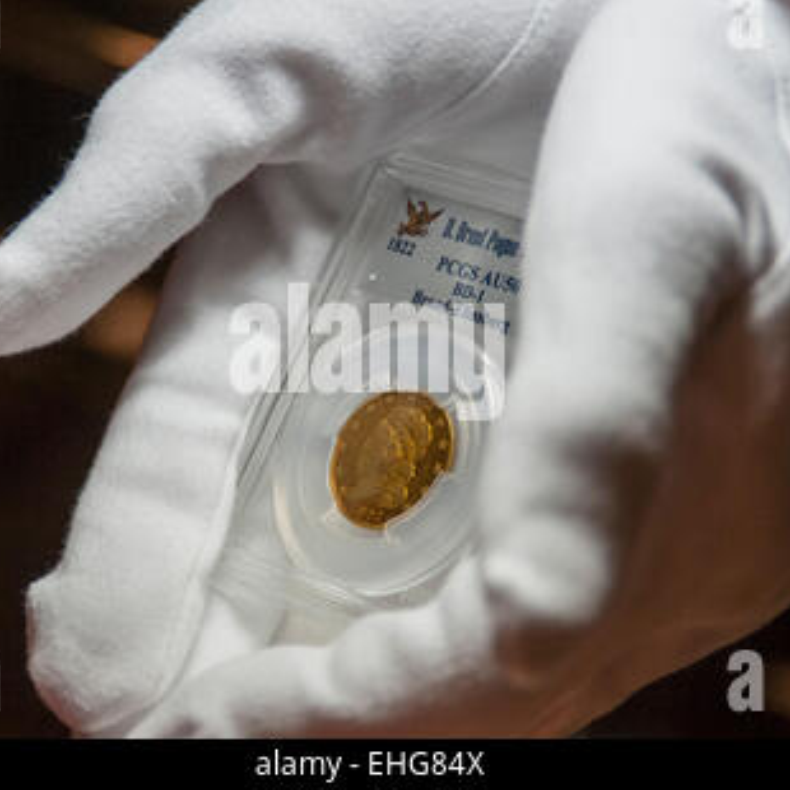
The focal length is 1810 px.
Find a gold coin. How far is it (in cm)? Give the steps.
Pixel: (388, 457)
Edges: (345, 516), (431, 398)
Apparent size = √((431 - 345)² + (516 - 398)²) = 146 px
True size ≈ 2.4 cm
Depth = focal length · true size / apparent size = 1810 · 2.4 / 146 = 29.8 cm
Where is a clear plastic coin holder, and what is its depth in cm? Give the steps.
Pixel: (383, 398)
Edges: (301, 612), (465, 164)
Apparent size = √((465 - 301)² + (612 - 164)²) = 477 px
True size ≈ 8.1 cm
Depth = focal length · true size / apparent size = 1810 · 8.1 / 477 = 30.7 cm
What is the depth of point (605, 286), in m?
0.244
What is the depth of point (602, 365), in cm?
24.2
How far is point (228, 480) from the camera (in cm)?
30.1
